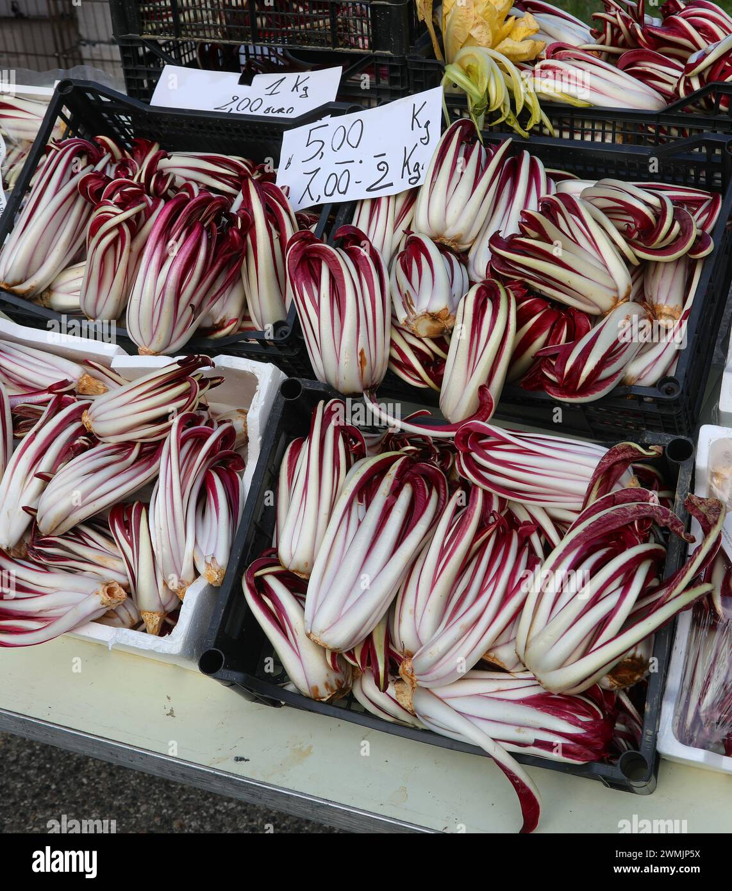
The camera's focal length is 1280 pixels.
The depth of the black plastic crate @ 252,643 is 4.0 feet.
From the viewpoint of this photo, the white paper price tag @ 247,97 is 4.9 feet away.
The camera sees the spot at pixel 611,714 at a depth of 3.6 feet.
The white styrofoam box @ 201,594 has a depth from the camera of 3.9 feet.
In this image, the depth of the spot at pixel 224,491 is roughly 4.1 feet.
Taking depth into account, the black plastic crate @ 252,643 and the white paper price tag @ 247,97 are 2.2 feet apart.
